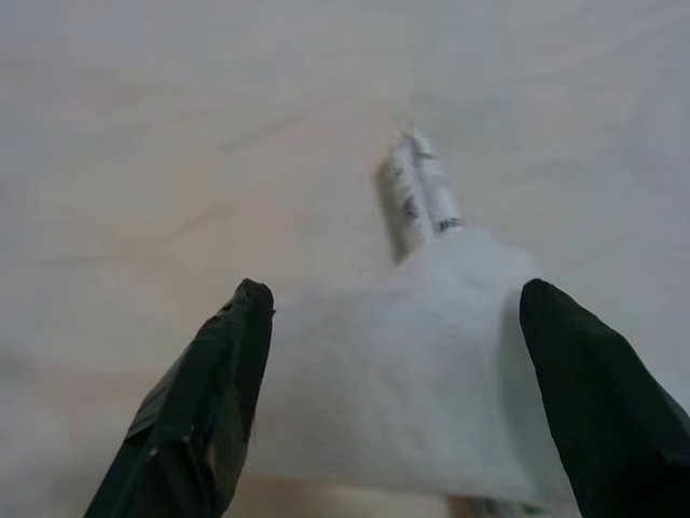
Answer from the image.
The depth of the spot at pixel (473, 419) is 9.6 centimeters.
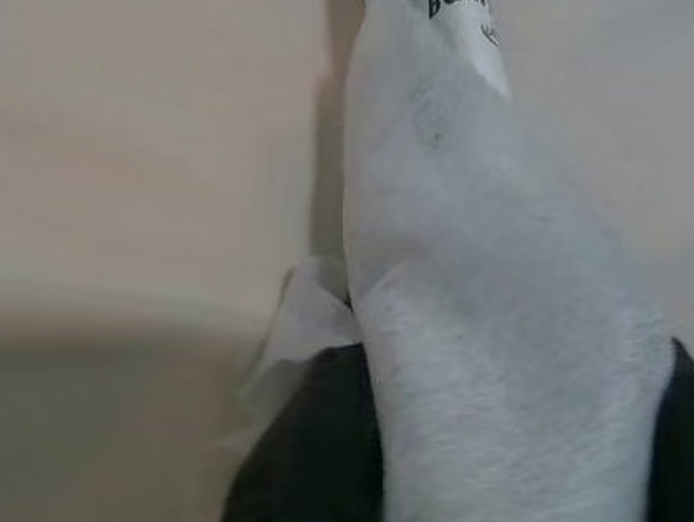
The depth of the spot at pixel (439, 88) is 8.8 centimeters.
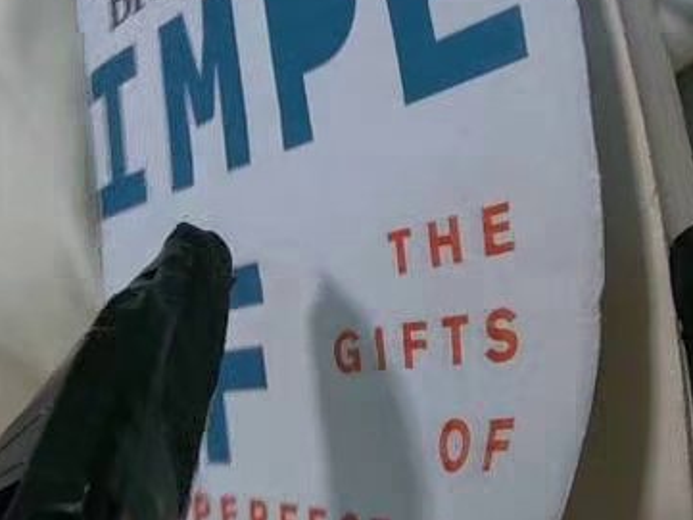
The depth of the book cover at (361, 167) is 13.1 centimeters.
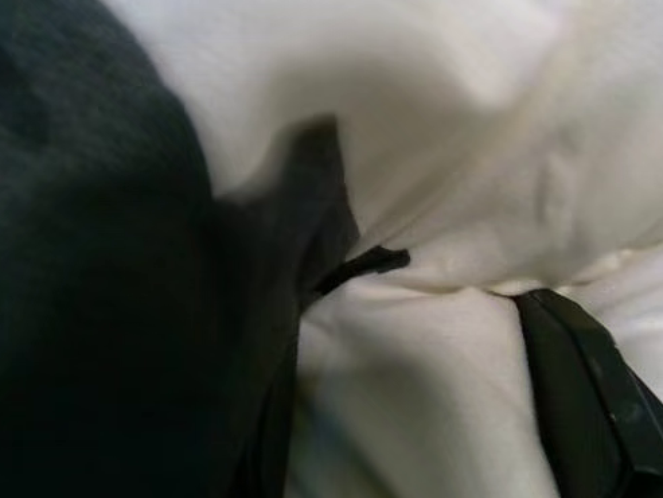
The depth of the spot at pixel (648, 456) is 6.6 centimeters.
